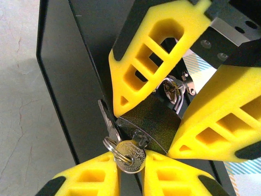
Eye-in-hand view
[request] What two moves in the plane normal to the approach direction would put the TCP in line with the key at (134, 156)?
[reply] 0.2 centimetres right, 1.0 centimetres up.
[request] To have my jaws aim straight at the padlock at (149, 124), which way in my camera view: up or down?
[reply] Up.
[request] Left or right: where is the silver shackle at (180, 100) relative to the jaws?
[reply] Right.
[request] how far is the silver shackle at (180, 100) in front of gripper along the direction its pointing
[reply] 6.1 centimetres.
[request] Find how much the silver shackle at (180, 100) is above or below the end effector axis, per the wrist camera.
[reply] 0.7 centimetres up.
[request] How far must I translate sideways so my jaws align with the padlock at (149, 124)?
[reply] 1.0 centimetres right.
